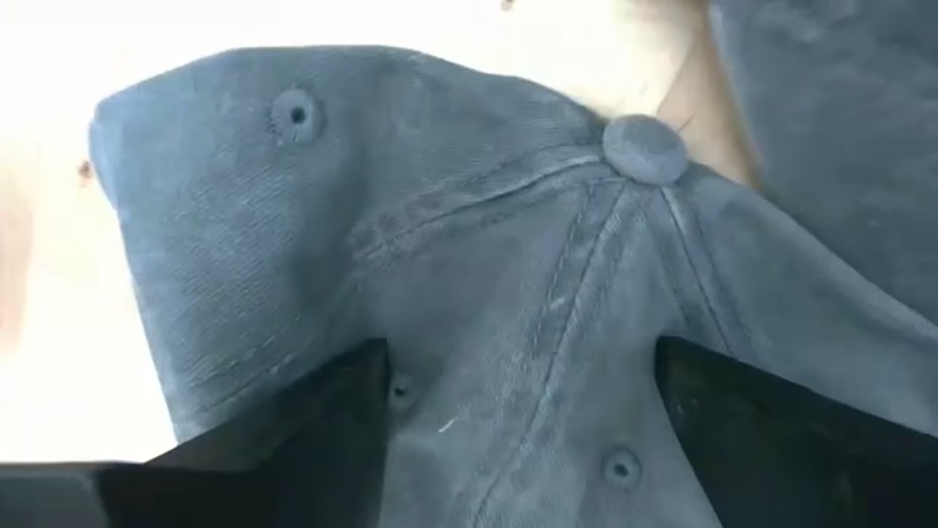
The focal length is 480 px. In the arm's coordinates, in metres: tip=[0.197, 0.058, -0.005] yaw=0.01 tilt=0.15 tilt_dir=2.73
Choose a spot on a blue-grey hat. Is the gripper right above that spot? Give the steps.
Blue-grey hat: at (484, 279)
Spot straight below the gripper: (516, 351)
Error right in the picture ≈ -0.007 m
Error up in the picture ≈ 0.019 m
Picture right, in the arm's axes = (cos(yaw), sin(yaw)) = (cos(0.01), sin(0.01)) = (1.000, 0.010)
Picture up, in the arm's axes = (-sin(yaw), cos(yaw)) = (-0.010, 1.000)
Move = error right × picture right + error up × picture up = -0.007 × (1.000, 0.010) + 0.019 × (-0.010, 1.000) = (-0.007, 0.019) m
New position = tip + move = (0.197, 0.058) + (-0.007, 0.019) = (0.190, 0.077) m
Length of the move = √((-0.007)² + 0.019²) = 0.02025 m
Lined up (within 0.02 m)? 0.02025 ≥ 0.02, so no
